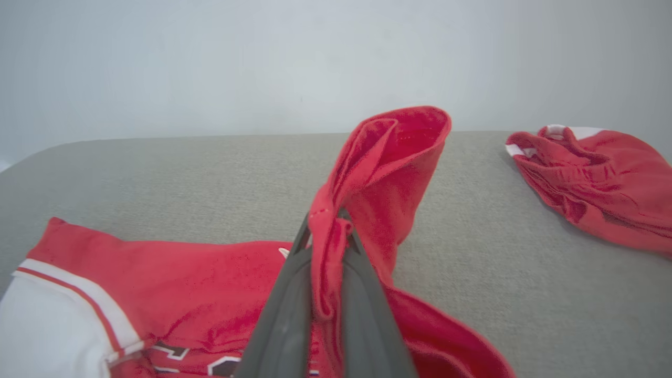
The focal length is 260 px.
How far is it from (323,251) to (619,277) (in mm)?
250

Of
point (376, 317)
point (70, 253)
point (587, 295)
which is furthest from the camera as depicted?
point (70, 253)

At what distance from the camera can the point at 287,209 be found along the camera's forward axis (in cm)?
26.8

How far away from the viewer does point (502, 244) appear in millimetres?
216

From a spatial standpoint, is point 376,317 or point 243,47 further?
point 243,47

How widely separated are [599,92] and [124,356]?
730 millimetres

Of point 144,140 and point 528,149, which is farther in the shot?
point 144,140

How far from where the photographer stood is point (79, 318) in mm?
173

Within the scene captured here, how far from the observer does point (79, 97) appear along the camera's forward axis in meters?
0.601

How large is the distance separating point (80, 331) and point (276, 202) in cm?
18.2

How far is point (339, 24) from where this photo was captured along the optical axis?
44.0 cm

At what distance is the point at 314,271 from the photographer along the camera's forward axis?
0.257ft

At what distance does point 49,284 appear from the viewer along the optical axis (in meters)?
0.191

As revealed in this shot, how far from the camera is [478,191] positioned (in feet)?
0.878

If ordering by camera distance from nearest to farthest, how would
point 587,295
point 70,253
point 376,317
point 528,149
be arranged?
point 376,317 < point 587,295 < point 70,253 < point 528,149

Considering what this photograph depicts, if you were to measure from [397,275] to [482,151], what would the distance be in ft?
0.733

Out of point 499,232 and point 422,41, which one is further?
point 422,41

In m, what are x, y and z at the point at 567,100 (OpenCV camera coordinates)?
(0.422, -0.198, 0.455)

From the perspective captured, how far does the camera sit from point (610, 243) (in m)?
0.209

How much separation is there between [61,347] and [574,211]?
40.5 cm

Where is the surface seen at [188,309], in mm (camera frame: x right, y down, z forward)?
(-103, 70, 177)

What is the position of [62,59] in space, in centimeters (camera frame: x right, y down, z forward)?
(-62.1, -33.8, 54.3)

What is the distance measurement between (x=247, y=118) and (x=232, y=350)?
525 mm
